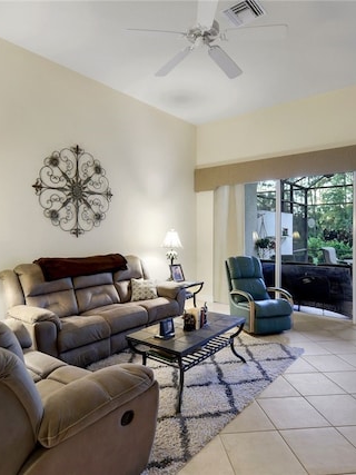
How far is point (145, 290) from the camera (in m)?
4.04
